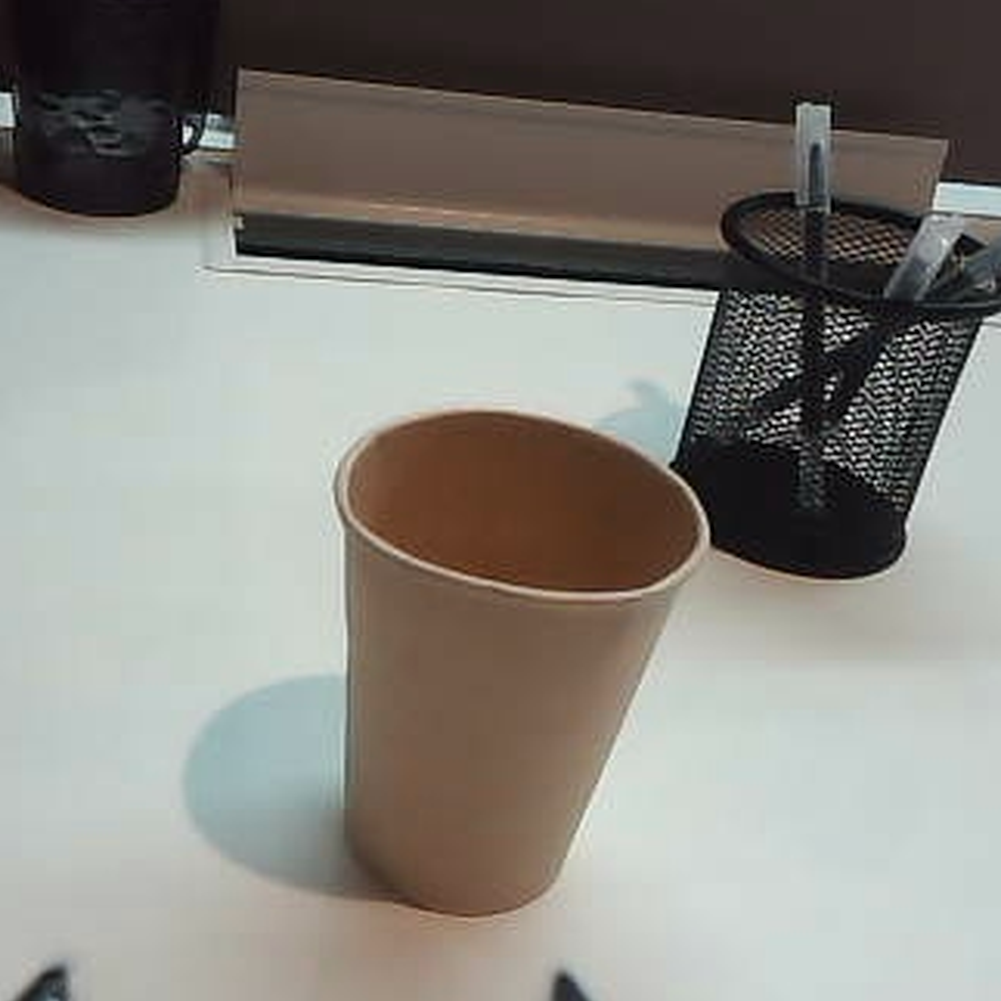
What's the minimum gripper opening that fits around the beige paper cup in cm? Answer: 6.1
Longest visible extent of the beige paper cup in cm? Answer: 11.0
distance from the pen container at (838, 385) to the beige paper cup at (512, 649) in cm? Answer: 20.0
Need to know the nearer one: the pen container or the beige paper cup. Answer: beige paper cup
